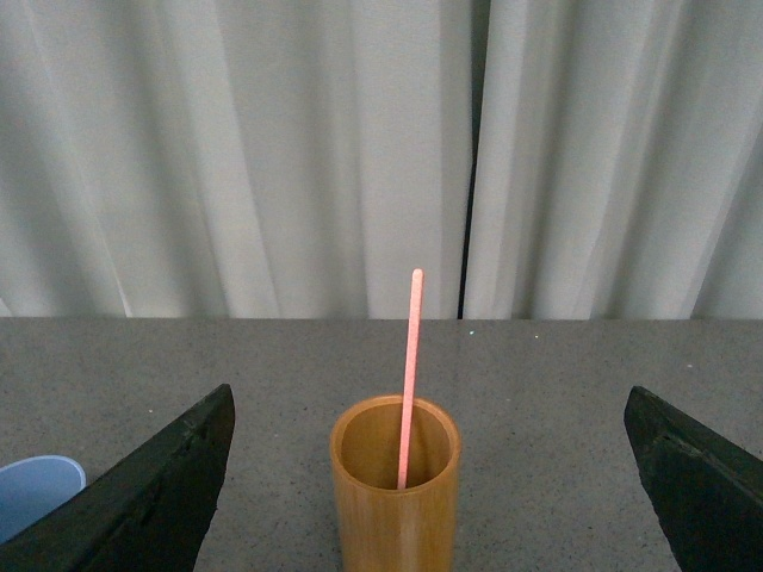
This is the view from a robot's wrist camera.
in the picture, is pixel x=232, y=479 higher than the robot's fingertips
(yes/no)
No.

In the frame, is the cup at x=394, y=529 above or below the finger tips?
Below.

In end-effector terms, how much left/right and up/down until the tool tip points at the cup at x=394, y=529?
Left 0.002m, down 0.183m.

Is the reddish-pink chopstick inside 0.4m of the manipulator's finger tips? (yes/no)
Yes.

